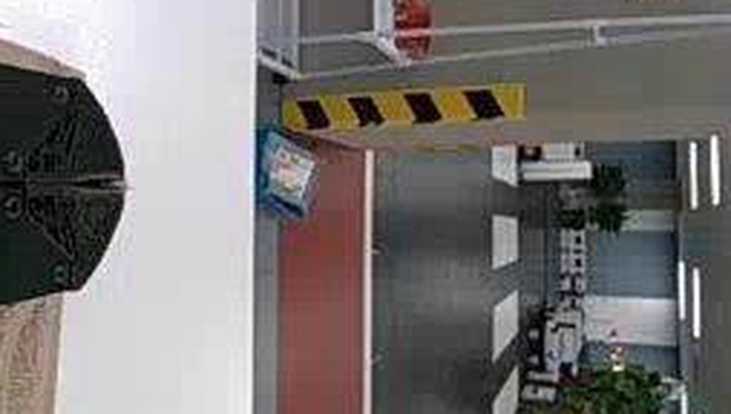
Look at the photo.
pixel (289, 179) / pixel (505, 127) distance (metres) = 0.8
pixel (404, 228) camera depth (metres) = 3.6
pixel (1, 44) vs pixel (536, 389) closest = pixel (1, 44)
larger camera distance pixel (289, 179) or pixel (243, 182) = pixel (289, 179)
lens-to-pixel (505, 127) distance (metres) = 2.1
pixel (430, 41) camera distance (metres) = 1.9
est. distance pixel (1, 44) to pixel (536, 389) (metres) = 9.1
